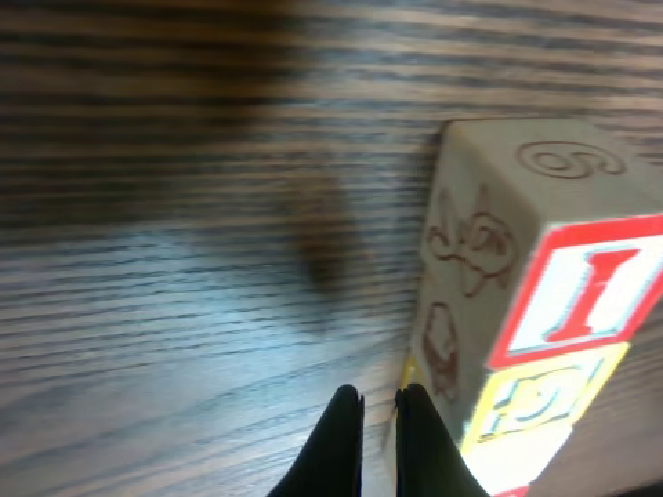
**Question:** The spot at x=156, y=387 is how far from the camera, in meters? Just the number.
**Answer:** 0.102

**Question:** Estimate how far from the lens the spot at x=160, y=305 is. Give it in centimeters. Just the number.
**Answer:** 8.7

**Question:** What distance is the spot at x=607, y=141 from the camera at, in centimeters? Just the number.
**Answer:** 7.3

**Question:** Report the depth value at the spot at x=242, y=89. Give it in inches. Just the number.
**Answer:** 2.6

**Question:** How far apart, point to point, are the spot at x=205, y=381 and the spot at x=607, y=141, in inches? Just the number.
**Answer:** 3.8

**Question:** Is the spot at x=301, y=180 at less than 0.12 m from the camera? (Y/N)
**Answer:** Y.

